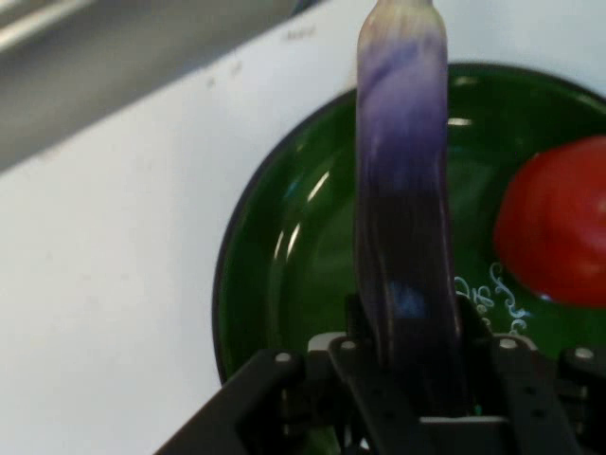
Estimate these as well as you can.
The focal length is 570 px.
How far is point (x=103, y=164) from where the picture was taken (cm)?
Roughly 32.7cm.

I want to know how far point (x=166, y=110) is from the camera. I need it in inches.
Roughly 12.9in.

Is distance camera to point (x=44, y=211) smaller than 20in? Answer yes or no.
Yes.

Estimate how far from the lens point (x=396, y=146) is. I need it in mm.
Roughly 158mm.

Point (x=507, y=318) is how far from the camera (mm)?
Roughly 273mm.

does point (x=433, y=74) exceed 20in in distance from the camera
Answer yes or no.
No.

